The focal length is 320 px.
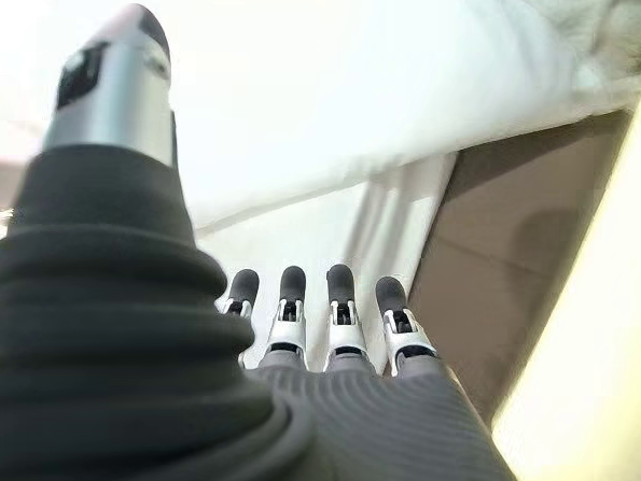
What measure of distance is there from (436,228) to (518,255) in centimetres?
12.8

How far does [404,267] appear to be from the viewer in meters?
0.598

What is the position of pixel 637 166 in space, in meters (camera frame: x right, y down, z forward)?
(0.465, -0.110, 0.513)

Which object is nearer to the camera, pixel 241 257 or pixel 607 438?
pixel 607 438

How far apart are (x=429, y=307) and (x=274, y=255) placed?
1.069 feet

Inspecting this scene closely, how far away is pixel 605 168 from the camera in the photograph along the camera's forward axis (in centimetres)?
44.1

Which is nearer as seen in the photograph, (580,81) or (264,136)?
(580,81)

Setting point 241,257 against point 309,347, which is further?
point 241,257

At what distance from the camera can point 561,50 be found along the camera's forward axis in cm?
37.7

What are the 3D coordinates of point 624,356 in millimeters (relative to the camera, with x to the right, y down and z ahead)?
(465, 179, 528)

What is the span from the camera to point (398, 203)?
1.815ft

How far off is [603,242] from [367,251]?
0.371 m

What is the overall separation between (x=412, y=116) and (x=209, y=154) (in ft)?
1.740

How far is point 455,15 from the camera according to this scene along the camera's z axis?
0.402 m

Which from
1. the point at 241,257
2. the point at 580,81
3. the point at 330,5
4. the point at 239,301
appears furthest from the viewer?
the point at 241,257

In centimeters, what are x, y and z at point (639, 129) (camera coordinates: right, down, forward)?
(43.4, -15.2, 47.3)

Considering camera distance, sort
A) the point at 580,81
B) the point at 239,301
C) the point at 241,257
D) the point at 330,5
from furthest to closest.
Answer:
1. the point at 241,257
2. the point at 330,5
3. the point at 580,81
4. the point at 239,301

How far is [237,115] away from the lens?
695mm

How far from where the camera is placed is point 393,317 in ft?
0.490

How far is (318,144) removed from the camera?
1.740 ft

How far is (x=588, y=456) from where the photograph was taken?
53.3 cm

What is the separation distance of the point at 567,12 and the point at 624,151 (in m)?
0.216

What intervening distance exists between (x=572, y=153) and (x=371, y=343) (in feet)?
1.428
